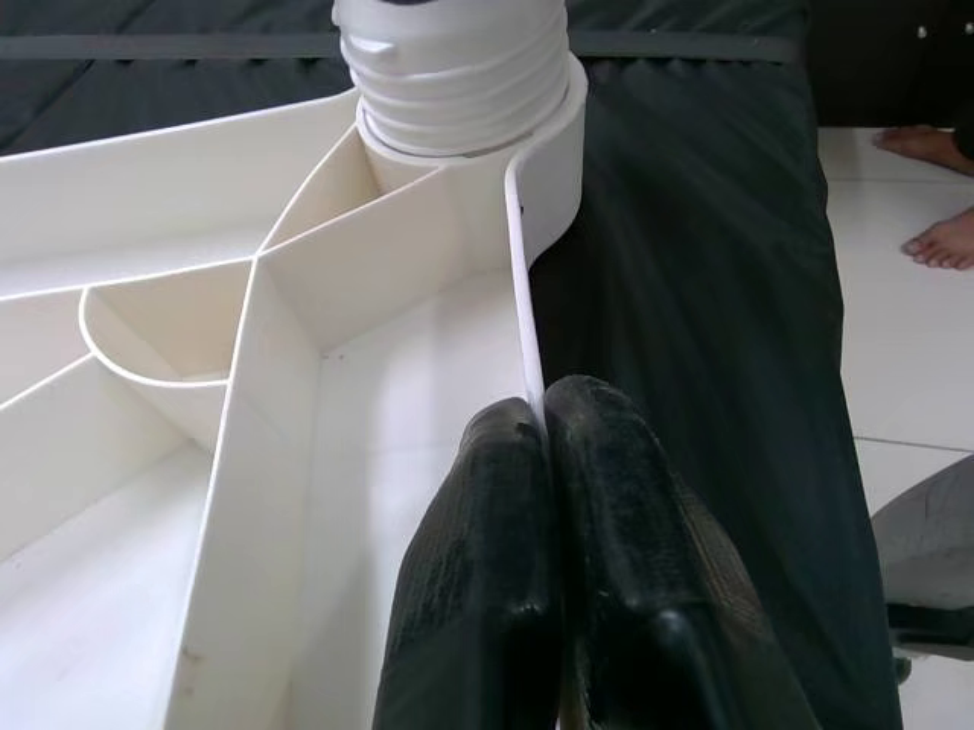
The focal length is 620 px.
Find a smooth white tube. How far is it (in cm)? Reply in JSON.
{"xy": [458, 76], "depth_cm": 14.1}
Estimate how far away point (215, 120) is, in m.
0.221
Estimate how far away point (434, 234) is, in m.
0.167
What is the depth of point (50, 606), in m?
0.158
